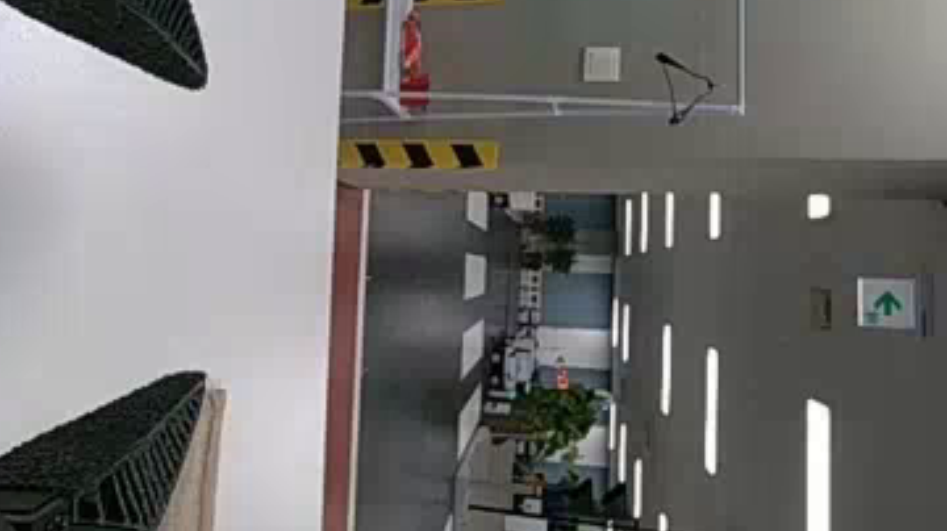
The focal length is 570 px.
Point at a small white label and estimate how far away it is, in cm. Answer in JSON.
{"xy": [885, 300], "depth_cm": 260.7}
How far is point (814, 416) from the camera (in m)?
3.580
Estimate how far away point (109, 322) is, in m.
0.280
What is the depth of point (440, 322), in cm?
528.9
